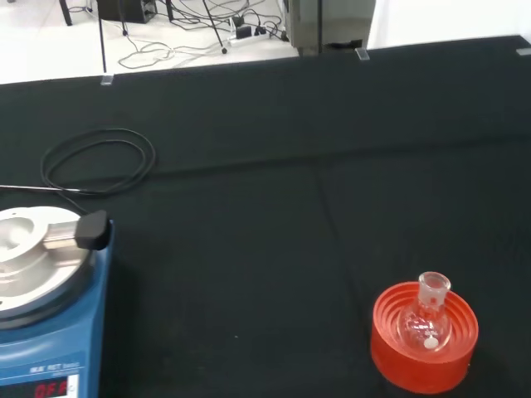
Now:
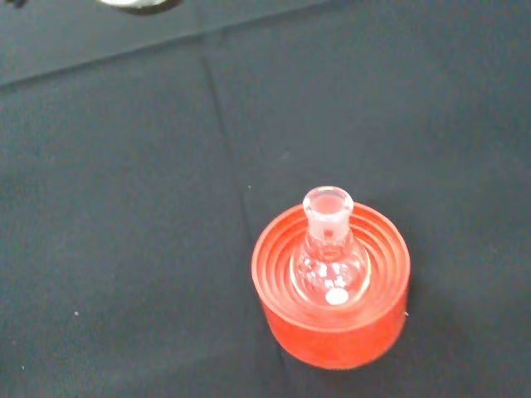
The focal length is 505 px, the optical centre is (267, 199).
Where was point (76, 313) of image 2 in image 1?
[239, 337]
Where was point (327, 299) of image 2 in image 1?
[424, 344]
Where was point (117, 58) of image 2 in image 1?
[251, 164]
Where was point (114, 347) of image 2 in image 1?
[267, 362]
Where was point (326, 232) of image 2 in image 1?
[432, 299]
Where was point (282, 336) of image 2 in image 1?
[389, 366]
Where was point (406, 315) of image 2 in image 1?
[469, 366]
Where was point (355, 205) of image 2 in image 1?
[440, 288]
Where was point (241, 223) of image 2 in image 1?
[350, 292]
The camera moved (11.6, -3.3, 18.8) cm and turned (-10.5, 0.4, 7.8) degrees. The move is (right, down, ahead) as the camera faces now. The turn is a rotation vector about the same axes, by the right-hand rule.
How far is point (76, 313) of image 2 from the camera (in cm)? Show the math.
Match in image 1: (239, 337)
Lens distortion: small
Without the rotation = (239, 337) rotated by (10.5, -0.4, -7.8) degrees = (249, 244)
Shift in x = 249 − 76 = 173 px
Pixels from centre = 249 − 267 = -18 px
Depth = (focal length × move right − pixels from centre × move ahead) ÷ shift = (505 × 11.6 − (-18) × 18.8) ÷ 173 = (5858 − (-338.4)) ÷ 173 = 6196.4 ÷ 173 = 35.8 cm
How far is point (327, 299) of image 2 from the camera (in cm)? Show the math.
Match in image 1: (424, 344)
Lens distortion: small
Without the rotation = (424, 344) rotated by (10.5, -0.4, -7.8) degrees = (427, 227)
Shift in x = 427 − 327 = 100 px
Pixels from centre = 427 − 267 = 160 px
Depth = (focal length × move right − pixels from centre × move ahead) ÷ shift = (505 × 11.6 − 160 × 18.8) ÷ 100 = (5858 − 3008) ÷ 100 = 2850 ÷ 100 = 28.5 cm
